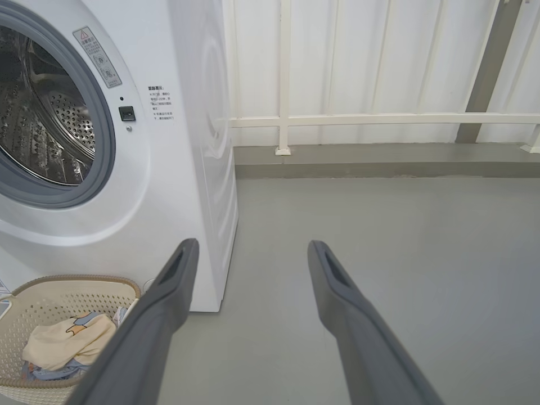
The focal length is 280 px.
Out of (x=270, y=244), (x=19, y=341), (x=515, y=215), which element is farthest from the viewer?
(x=515, y=215)

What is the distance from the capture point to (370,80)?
3.830 ft

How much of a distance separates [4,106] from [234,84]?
2.720 feet

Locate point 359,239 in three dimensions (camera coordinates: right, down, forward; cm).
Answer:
(26.4, 10.9, 85.9)

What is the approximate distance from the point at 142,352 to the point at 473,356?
0.69 meters

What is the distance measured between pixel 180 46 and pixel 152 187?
0.688 feet

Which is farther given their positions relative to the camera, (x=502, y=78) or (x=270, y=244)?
(x=502, y=78)

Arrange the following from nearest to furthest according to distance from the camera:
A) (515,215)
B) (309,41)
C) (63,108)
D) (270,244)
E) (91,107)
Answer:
(91,107)
(63,108)
(270,244)
(515,215)
(309,41)

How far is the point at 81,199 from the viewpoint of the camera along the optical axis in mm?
464

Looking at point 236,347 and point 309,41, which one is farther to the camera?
point 309,41

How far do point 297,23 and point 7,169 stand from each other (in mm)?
1061

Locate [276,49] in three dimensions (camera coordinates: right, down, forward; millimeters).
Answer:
(25, -603, 1092)

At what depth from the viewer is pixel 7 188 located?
1.475 feet

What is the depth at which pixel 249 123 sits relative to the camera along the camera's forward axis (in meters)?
1.18

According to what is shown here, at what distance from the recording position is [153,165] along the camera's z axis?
0.41 metres

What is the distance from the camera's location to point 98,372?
0.165ft

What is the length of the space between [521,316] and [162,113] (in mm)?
815

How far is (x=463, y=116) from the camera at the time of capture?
118.7cm

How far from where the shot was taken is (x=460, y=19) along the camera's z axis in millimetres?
1056

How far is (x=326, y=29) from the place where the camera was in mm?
1080

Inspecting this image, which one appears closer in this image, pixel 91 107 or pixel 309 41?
pixel 91 107

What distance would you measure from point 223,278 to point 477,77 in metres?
1.26

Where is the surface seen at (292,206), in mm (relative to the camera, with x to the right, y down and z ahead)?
(79, 12, 1029)
